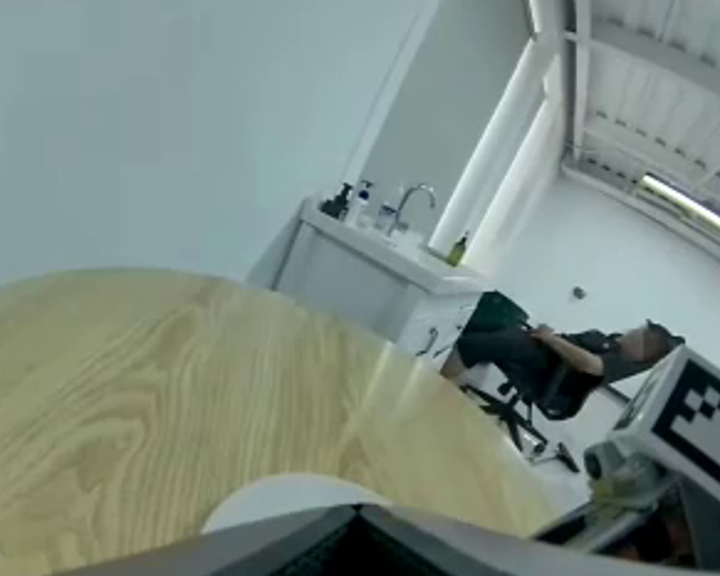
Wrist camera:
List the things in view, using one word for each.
table, person, chair, faucet, bottles, counter, wall, ceiling, marker
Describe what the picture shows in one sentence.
A tilted view across a light wooden table shows a white room with a counter holding a faucet and bottles, and a person in dark clothes sitting on an office chair.
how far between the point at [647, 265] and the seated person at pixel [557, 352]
The Euclidean distance from the point at [647, 265] to the seated person at pixel [557, 352] measures 3.21 m.
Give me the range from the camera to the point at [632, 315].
From the viewpoint of this photo, the point at [632, 315] is 3.81 m away.
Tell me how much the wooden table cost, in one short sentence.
I can't tell the table's price from a photo.
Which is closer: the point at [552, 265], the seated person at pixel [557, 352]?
Of the point at [552, 265] and the seated person at pixel [557, 352], the lower depth value goes to the seated person at pixel [557, 352].
